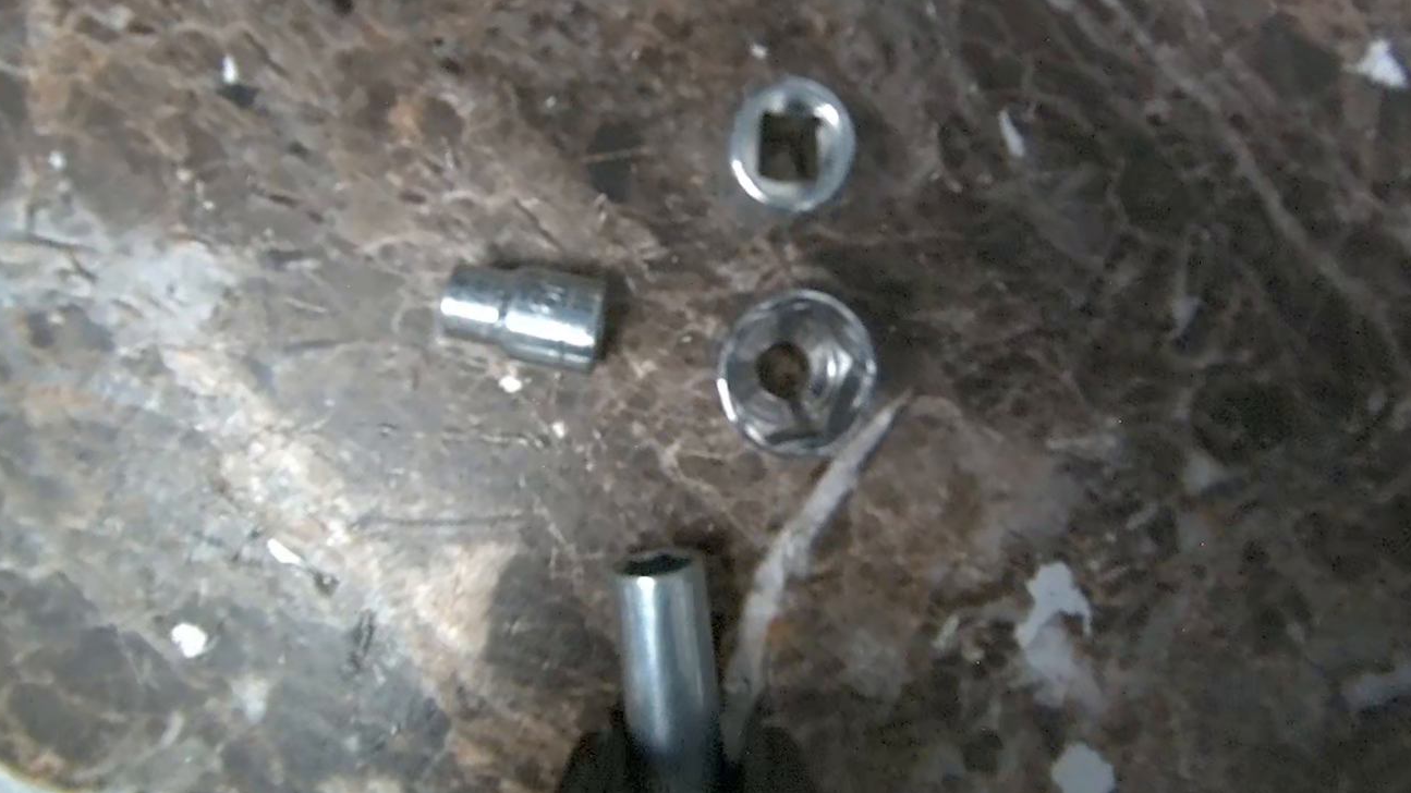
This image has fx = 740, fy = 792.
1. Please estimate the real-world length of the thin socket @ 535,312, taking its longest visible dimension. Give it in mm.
20
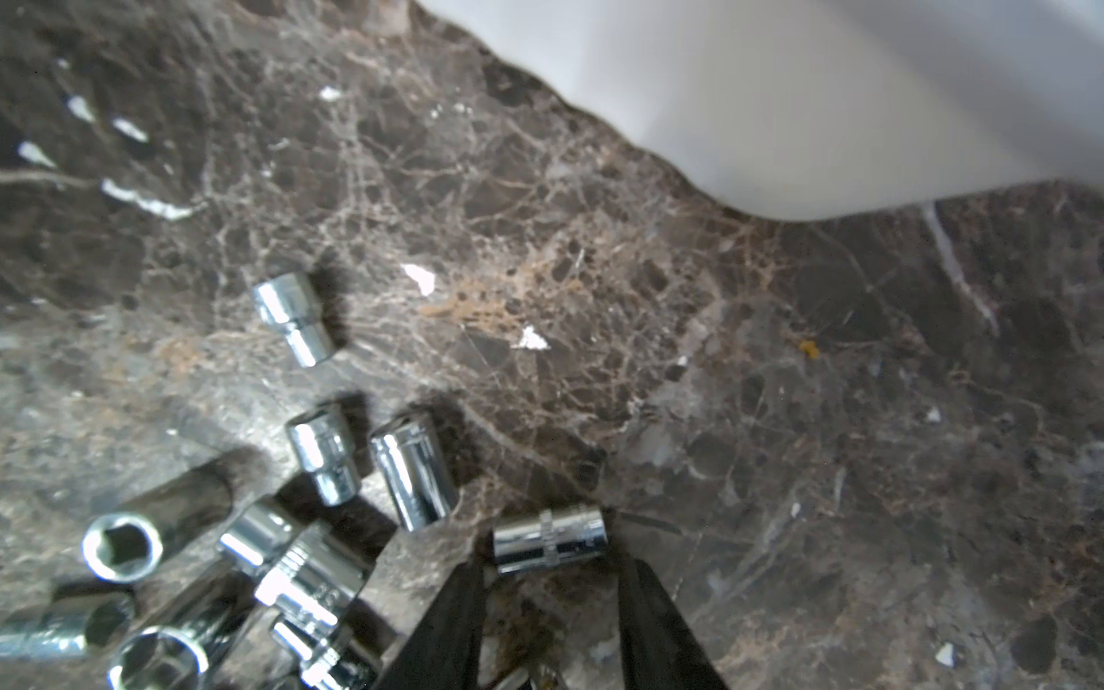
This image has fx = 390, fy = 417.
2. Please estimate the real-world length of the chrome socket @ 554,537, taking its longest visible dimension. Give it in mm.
27
